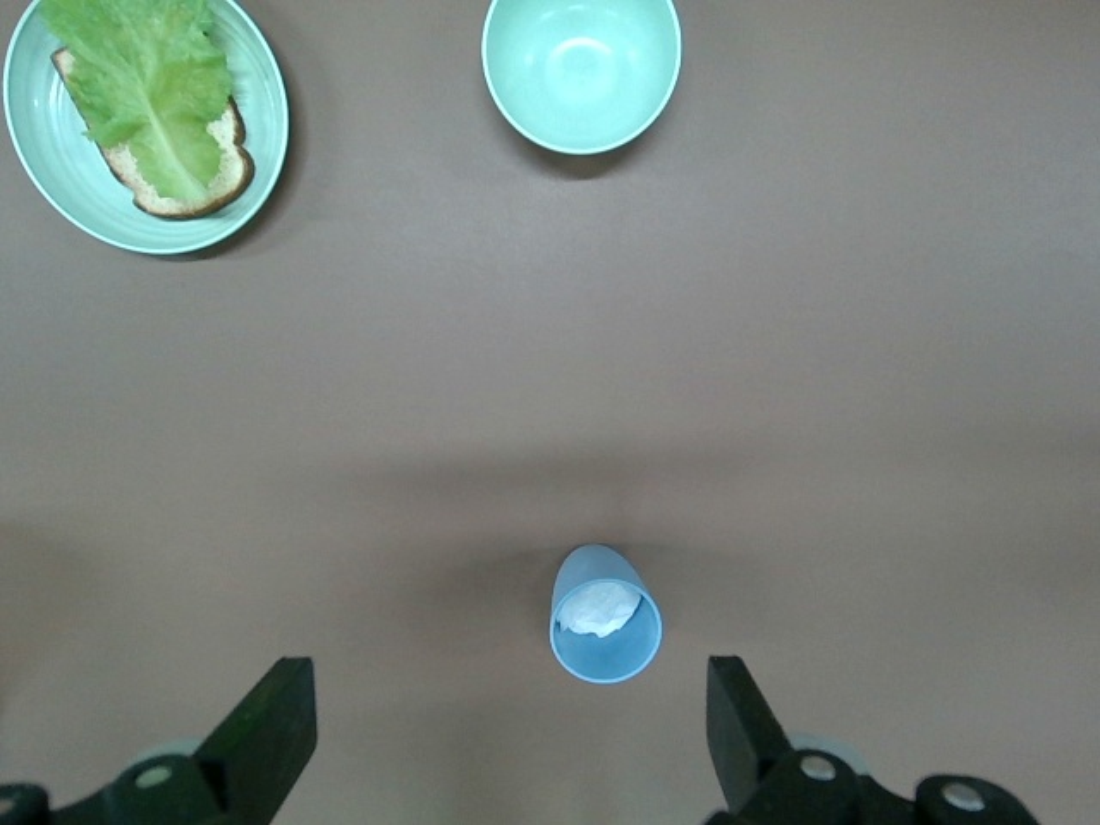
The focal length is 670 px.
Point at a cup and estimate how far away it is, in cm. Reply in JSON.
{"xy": [616, 657], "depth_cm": 50.1}
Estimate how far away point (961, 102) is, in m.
0.511
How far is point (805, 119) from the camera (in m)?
0.511
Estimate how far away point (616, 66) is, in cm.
49.5
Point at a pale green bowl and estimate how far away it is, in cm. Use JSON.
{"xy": [581, 73], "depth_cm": 49.7}
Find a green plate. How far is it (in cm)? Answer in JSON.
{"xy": [62, 162], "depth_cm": 49.5}
